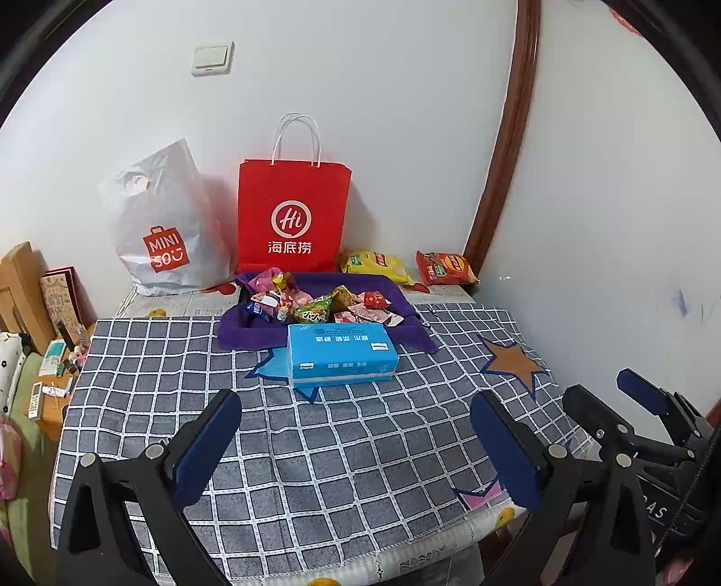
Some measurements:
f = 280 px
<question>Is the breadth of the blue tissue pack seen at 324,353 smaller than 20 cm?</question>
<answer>yes</answer>
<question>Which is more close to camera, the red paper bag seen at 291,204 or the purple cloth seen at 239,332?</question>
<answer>Between the purple cloth seen at 239,332 and the red paper bag seen at 291,204, the nearer to the camera turns out to be the purple cloth.</answer>
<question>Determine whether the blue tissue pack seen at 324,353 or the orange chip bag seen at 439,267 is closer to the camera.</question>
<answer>Looking at the blue tissue pack seen at 324,353 and the orange chip bag seen at 439,267, what sits nearer the lens is the blue tissue pack.</answer>
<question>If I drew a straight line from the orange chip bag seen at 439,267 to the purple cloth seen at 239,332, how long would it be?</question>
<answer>The direct distance between the orange chip bag seen at 439,267 and the purple cloth seen at 239,332 works out to 58.1 cm.</answer>
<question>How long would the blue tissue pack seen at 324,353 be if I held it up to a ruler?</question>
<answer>Along its longest axis, the blue tissue pack seen at 324,353 measures 15.8 cm.</answer>
